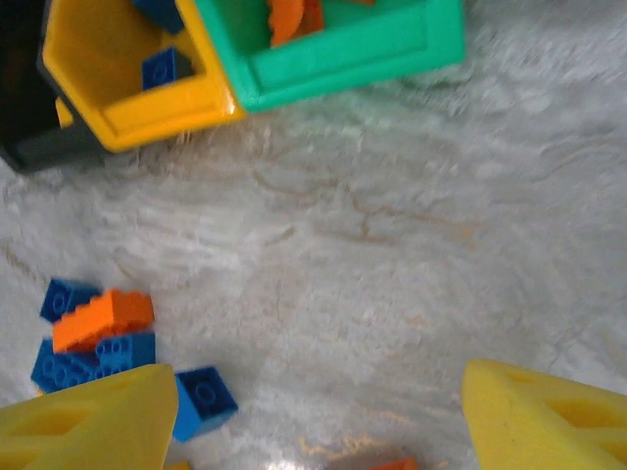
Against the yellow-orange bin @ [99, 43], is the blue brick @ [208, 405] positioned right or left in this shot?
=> right
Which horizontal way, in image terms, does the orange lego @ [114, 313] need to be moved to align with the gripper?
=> right
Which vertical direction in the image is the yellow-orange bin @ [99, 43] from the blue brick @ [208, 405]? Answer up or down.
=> up
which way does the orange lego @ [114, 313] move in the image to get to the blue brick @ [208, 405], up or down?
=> down
